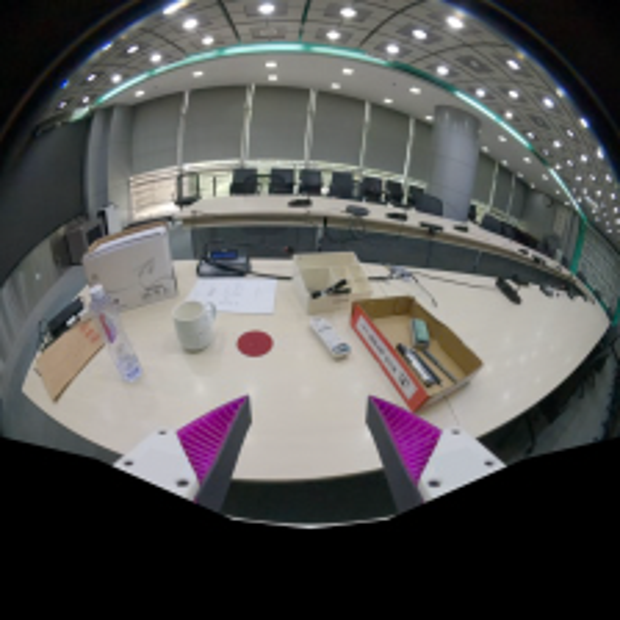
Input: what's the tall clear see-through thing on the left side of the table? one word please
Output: bottle
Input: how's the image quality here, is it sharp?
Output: it's a bit soft and low-res, with strong fisheye distortion.
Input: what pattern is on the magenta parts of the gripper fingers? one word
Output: stripes
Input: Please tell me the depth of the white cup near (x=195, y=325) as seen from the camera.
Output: About 0.495 meters
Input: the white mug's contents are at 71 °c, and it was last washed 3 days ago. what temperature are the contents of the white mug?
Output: 71 °c
